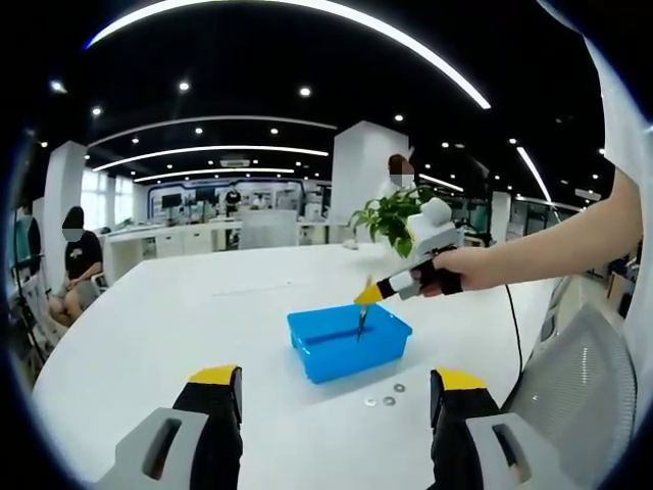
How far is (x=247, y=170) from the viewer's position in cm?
443.7

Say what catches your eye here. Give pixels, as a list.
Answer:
- blue container (343, 347)

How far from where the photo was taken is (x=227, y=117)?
2700 millimetres

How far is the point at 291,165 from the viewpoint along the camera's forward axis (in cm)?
464.0

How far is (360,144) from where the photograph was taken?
2.982 meters

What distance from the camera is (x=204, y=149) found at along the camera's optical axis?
357.0cm

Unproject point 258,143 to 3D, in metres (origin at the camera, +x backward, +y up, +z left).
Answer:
(-4.002, 2.704, 1.748)

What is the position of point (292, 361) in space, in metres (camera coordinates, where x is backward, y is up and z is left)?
(-0.302, -0.148, 0.069)

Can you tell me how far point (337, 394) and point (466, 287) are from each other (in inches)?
9.08

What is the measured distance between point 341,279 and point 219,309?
0.386 metres

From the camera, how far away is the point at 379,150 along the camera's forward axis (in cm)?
303.7

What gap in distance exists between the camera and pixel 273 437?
0.554 feet

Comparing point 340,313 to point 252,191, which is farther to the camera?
point 252,191

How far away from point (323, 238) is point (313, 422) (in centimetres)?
359.0

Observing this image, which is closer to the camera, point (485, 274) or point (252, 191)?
point (485, 274)

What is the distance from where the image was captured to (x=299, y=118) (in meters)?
3.107

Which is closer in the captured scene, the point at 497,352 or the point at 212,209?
the point at 497,352

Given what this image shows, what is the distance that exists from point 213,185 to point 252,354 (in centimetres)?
531.1
